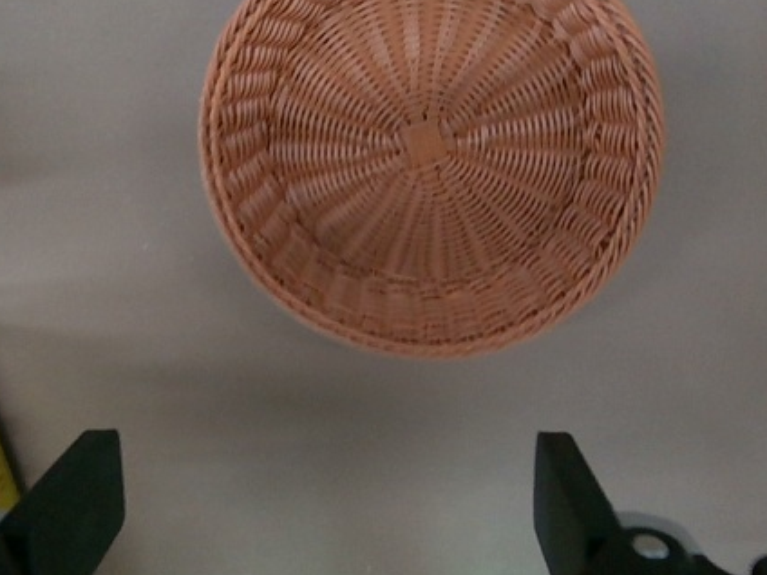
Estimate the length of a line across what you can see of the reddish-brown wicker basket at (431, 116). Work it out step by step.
Actual size ≈ 28.6 cm
Edge pixels: (201, 132), (662, 132)
Size in pixels = 662 − 201 = 461 px
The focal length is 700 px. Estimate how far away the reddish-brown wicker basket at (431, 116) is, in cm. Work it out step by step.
Depth = focal length × actual size / size in pixels = 700 × 28.6 / 461 = 43.4 cm
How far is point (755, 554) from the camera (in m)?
0.60
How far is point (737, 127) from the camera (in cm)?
47.8
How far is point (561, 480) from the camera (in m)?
0.12
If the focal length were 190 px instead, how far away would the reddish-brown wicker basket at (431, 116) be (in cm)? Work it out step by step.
Depth = focal length × actual size / size in pixels = 190 × 28.6 / 461 = 11.8 cm
